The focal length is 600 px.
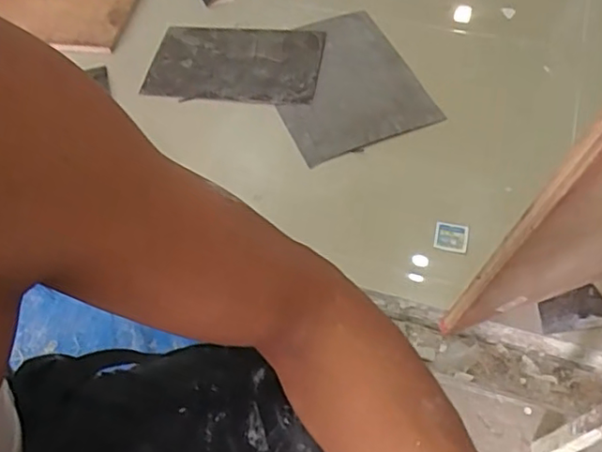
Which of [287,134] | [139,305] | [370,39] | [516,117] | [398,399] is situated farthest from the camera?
[516,117]

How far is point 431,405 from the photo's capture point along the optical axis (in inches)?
13.20

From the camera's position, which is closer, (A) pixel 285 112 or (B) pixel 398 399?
(B) pixel 398 399

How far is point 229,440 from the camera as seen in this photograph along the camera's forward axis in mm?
412

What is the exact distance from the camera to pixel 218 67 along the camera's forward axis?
3.853 ft

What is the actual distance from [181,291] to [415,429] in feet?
0.489

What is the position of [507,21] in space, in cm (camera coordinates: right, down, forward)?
(42.3, -41.9, 123.5)

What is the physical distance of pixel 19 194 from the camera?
201mm

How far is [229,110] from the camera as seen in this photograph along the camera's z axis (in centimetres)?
110.0

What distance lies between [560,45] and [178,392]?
1.067 m

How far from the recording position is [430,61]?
1.329m

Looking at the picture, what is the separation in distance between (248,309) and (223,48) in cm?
97.5

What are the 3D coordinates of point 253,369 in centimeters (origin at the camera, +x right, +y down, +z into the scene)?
(-3.4, 10.4, 43.6)

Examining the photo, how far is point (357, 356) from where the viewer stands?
0.340 metres

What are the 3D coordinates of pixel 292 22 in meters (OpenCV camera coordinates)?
(-0.018, -0.421, 1.252)

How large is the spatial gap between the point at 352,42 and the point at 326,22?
0.070 metres

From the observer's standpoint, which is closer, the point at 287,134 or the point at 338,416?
the point at 338,416

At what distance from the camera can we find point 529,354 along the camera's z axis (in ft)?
2.832

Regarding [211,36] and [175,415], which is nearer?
[175,415]

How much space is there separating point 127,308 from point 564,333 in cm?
72.3

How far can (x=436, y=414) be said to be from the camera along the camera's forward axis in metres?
0.335

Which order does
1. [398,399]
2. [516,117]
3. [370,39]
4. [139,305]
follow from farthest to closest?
1. [516,117]
2. [370,39]
3. [398,399]
4. [139,305]

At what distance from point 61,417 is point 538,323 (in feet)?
2.133
